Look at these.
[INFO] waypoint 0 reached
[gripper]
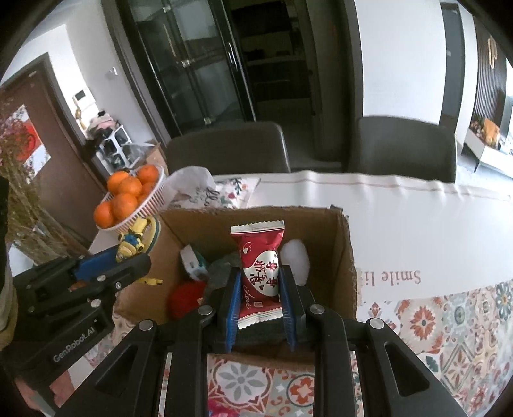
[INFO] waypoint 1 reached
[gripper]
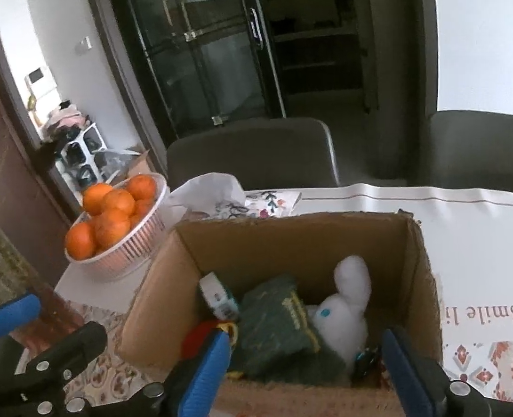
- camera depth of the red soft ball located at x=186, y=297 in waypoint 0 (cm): 24.0
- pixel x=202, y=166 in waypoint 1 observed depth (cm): 61.2
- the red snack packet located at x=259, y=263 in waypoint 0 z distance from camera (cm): 11.4
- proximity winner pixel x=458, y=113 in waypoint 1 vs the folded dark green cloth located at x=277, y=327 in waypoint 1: folded dark green cloth located at x=277, y=327 in waypoint 1
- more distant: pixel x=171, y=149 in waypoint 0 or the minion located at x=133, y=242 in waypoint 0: pixel x=171, y=149 in waypoint 0
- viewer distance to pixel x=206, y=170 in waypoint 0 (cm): 34.7
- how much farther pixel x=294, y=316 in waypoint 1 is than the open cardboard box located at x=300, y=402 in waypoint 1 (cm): 8.5
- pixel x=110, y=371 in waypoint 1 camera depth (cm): 34.6
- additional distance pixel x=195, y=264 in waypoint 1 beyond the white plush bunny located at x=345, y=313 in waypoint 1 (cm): 9.1
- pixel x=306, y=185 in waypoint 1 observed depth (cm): 54.0
